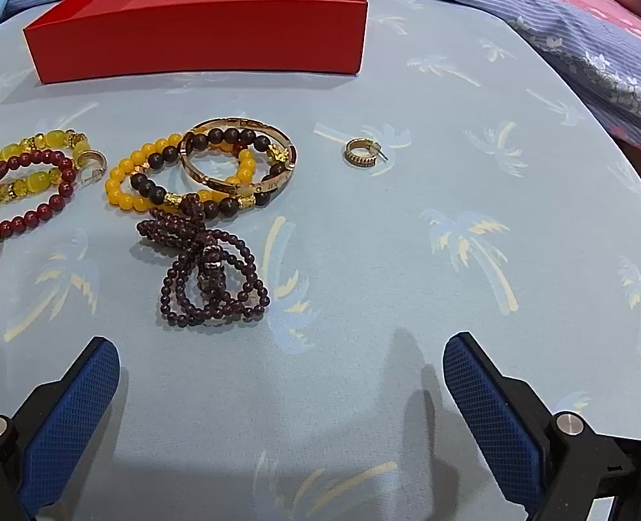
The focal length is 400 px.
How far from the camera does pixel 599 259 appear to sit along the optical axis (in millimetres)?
166

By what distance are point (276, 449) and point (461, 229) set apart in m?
0.12

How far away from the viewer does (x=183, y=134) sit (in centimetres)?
19.8

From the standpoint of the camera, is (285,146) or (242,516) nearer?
(242,516)

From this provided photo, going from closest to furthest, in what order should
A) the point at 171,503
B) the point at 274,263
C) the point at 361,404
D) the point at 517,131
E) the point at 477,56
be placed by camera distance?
the point at 171,503, the point at 361,404, the point at 274,263, the point at 517,131, the point at 477,56

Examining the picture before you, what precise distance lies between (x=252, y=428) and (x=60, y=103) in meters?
0.24

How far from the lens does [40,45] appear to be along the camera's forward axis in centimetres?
20.5

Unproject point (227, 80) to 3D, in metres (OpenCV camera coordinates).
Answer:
(-0.058, -0.114, 0.234)

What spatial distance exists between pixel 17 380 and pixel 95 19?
224 millimetres

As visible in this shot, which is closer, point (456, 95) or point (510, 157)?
point (510, 157)

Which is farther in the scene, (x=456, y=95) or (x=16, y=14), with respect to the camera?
(x=16, y=14)

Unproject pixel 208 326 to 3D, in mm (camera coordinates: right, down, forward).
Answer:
(-39, 24, 135)

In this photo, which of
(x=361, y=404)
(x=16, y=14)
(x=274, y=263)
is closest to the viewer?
(x=361, y=404)

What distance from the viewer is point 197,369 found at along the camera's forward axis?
0.412ft

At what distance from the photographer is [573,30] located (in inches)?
14.83

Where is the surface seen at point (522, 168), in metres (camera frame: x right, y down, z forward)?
(0.114, -0.049, 0.201)

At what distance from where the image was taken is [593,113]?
0.46m

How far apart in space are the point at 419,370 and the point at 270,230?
80 mm

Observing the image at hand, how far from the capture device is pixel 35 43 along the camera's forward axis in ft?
0.67

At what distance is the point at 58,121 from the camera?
8.07 inches

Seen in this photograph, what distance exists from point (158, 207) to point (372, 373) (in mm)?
110

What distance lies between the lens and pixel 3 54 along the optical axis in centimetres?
27.8

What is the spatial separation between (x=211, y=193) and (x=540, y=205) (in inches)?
6.36
